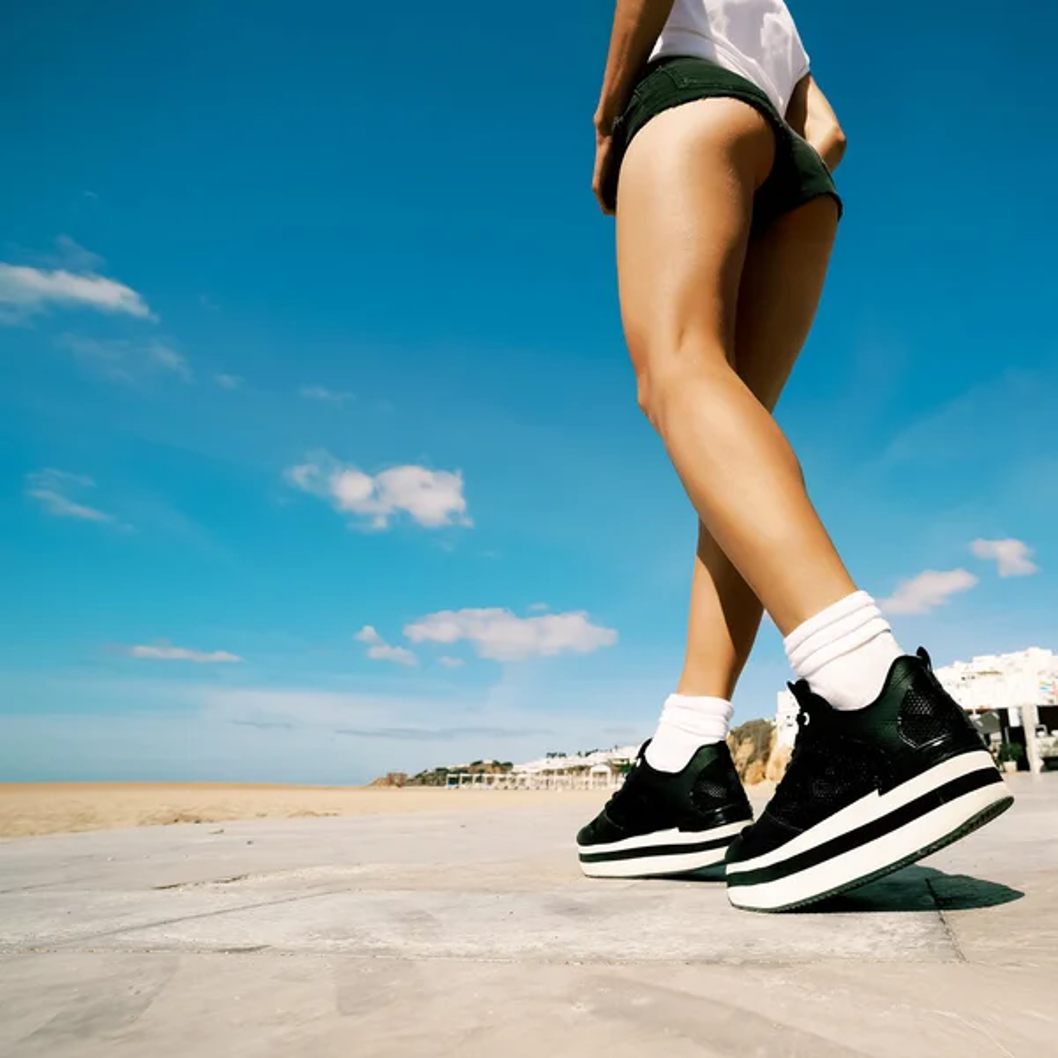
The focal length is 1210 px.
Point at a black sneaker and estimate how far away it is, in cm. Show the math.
Location: (868, 794)
Edge pixels: (730, 896), (967, 720)
Size in the image = sqrt((967 - 730)^2 + (896 - 720)^2) = 295 px
Real size: about 21.8 cm
Depth = focal length * real size / size in the image = 1210 * 21.8 / 295 = 89.4 cm
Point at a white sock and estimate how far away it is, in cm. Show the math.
Location: (845, 651)
Edge pixels: (826, 699), (866, 593)
Size in the image = sqrt((866 - 826)^2 + (699 - 593)^2) = 113 px
Real size: about 8.6 cm
Depth = focal length * real size / size in the image = 1210 * 8.6 / 113 = 92.1 cm
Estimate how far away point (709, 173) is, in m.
1.105
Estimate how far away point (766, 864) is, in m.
0.907
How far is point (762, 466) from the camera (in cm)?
98.8
